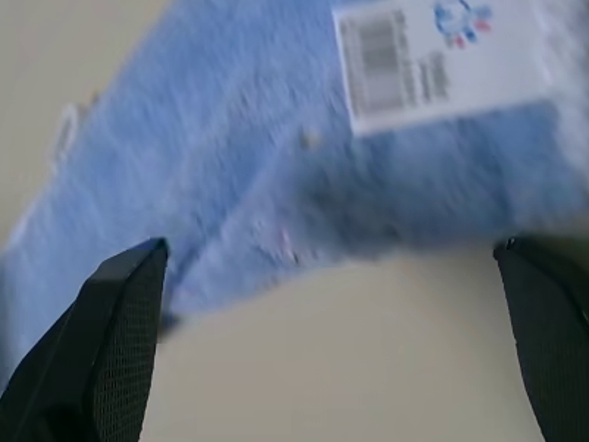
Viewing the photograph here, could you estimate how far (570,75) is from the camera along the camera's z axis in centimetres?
11.1

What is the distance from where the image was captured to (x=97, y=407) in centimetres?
8.5

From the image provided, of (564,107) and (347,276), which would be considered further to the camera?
(347,276)

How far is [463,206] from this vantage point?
0.425 ft

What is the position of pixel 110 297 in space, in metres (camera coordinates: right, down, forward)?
(-0.032, 0.013, 0.101)

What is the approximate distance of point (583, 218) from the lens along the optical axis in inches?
4.66

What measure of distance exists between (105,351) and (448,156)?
0.272 feet

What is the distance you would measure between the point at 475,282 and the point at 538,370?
0.034 metres

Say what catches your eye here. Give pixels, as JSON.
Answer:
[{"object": "label", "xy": [444, 46]}]

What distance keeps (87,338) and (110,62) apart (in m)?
0.175

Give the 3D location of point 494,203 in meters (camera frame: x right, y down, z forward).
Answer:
(0.043, -0.004, 0.126)

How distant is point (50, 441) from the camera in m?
0.080

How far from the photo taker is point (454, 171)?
12.9 centimetres

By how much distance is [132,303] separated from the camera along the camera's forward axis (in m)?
0.107

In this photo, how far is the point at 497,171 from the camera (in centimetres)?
12.4
